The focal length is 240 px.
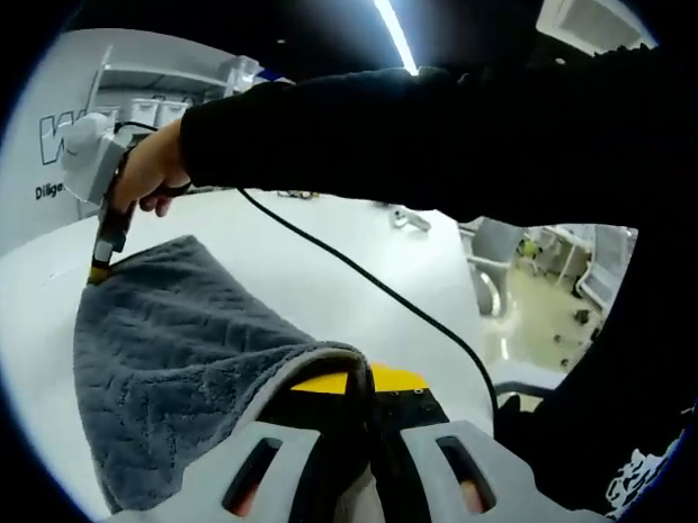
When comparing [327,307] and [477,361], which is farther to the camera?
[327,307]

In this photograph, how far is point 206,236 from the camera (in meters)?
0.419

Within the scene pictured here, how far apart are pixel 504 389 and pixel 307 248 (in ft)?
1.313

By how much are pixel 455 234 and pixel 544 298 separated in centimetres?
289.8

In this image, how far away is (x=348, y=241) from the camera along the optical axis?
0.499m

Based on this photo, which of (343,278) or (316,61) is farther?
(316,61)

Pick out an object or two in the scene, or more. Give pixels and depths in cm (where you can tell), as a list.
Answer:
- black cable (387, 288)
- white table (319, 273): 32.6 cm

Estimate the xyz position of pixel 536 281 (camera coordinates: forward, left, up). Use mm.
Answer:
(2939, -2980, -325)

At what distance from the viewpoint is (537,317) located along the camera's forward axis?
6.460 feet

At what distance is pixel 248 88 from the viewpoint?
2.043 metres

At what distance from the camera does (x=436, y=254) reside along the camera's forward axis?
48.9cm

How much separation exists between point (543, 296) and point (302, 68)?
505.6cm

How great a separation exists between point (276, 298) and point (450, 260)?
361mm

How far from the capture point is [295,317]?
0.225 meters

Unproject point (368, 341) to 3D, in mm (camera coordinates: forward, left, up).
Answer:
(204, -17, -71)

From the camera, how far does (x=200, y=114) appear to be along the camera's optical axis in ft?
0.436

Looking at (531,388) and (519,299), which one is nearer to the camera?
(531,388)

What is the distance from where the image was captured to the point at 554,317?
1.951 metres
